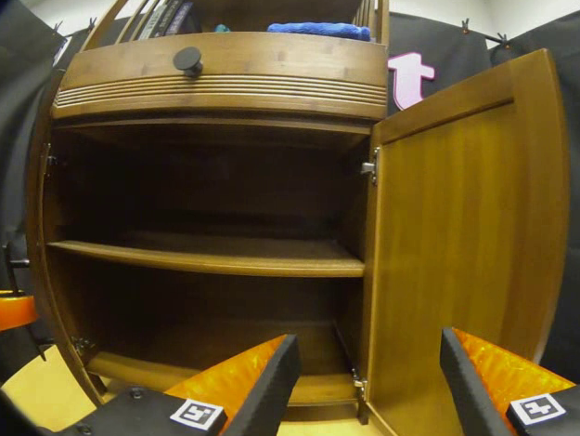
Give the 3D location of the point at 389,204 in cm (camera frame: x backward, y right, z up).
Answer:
(-35.0, 12.2, 1.9)

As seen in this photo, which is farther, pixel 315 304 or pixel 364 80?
pixel 315 304

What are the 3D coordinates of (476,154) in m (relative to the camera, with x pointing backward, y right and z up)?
(-0.189, 0.140, 0.056)

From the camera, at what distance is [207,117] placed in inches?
14.61

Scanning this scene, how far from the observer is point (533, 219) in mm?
135

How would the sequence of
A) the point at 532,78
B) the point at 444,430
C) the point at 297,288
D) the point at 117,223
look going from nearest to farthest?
the point at 532,78 < the point at 444,430 < the point at 117,223 < the point at 297,288

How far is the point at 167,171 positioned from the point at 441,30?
1172 mm

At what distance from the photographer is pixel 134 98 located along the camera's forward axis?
0.35m

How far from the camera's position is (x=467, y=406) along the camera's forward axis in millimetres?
72

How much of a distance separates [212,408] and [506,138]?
232mm

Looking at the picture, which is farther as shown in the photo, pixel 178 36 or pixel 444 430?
pixel 178 36

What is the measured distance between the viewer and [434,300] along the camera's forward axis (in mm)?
247

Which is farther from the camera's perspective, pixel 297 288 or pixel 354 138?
pixel 297 288

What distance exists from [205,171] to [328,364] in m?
0.59

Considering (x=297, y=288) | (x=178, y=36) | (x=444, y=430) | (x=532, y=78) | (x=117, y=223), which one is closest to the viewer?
(x=532, y=78)

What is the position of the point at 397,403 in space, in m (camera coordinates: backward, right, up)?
(-0.321, 0.129, -0.300)

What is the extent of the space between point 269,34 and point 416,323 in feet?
1.53

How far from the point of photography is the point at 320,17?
63.7 cm

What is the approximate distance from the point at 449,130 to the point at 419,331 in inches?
9.24

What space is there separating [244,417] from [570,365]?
108.6 cm

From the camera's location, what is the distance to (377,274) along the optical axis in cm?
38.4

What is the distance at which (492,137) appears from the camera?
16.9 cm

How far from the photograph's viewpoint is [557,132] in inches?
4.40
